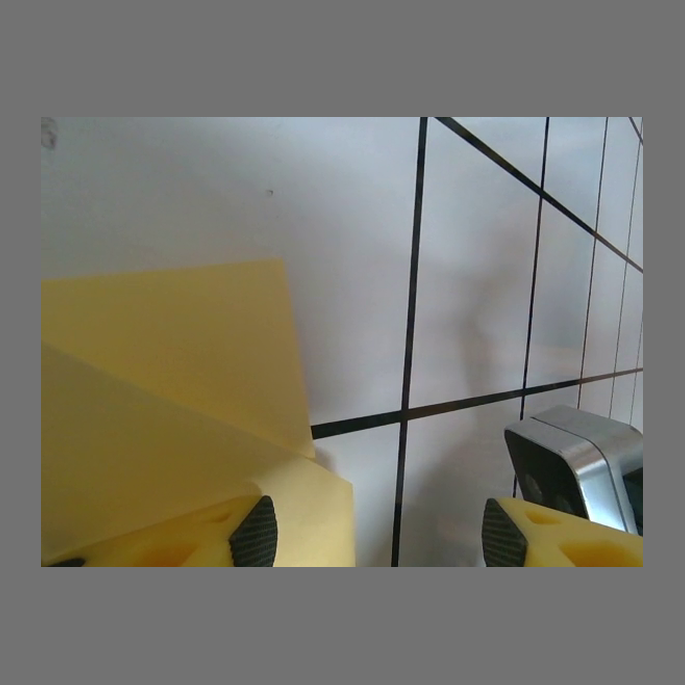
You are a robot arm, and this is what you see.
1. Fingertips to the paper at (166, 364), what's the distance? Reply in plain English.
It measures 5.6 centimeters.
